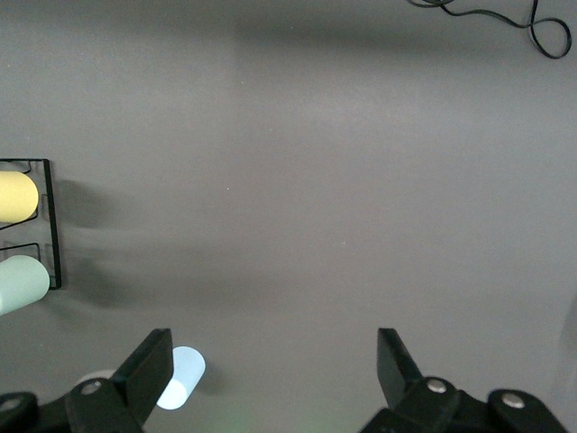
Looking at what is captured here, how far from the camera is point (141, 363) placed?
122 mm

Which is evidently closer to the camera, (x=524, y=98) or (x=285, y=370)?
(x=524, y=98)

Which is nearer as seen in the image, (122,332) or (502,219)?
(502,219)

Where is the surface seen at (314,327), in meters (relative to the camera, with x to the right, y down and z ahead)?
(0.042, 0.197, 0.629)

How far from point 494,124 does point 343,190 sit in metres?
0.265

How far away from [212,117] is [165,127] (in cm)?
7.8

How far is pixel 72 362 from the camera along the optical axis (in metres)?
0.641

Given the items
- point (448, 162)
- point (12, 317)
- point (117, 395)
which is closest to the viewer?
point (117, 395)

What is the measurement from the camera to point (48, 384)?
2.133 feet

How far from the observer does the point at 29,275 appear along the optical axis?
50.5cm

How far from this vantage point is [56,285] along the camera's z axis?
0.607m

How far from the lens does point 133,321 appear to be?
0.626m

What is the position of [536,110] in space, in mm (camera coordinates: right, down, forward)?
(397, -173, 557)

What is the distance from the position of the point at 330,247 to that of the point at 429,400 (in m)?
0.502

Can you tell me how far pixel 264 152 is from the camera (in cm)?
56.8

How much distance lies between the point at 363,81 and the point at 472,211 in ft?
0.932

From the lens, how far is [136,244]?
598mm
